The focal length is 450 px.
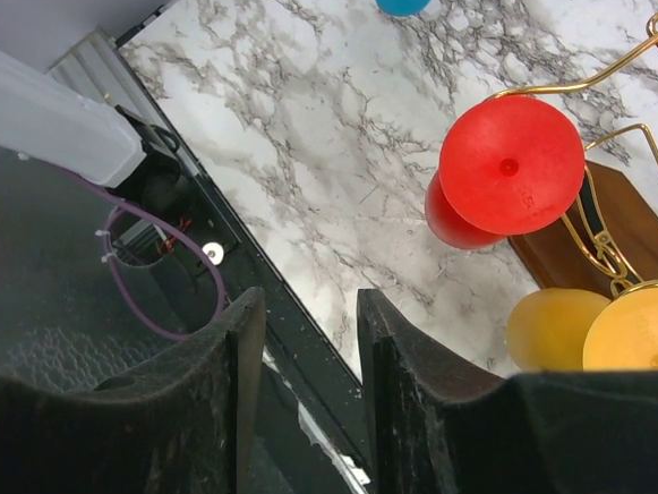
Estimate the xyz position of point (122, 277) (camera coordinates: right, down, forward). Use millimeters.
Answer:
(-257, 37, 555)

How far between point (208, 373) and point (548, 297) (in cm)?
33.0

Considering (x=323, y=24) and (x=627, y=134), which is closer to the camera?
(x=627, y=134)

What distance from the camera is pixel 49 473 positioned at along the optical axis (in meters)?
0.039

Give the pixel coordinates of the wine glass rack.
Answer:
(646,231)

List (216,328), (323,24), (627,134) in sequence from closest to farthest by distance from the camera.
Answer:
(216,328) → (627,134) → (323,24)

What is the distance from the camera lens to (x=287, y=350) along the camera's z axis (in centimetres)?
50.7

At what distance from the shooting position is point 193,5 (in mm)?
607

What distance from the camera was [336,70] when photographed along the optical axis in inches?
21.82

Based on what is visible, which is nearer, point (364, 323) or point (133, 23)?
point (364, 323)

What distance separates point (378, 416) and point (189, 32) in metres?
0.633

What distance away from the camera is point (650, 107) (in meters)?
0.483

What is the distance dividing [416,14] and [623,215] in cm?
33.7

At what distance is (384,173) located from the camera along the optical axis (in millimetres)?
522

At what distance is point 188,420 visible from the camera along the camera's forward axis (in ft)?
0.218

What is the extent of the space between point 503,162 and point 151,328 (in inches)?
17.80

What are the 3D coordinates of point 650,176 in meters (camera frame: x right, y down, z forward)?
(0.346, -0.076, 0.471)

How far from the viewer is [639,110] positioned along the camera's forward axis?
0.484m
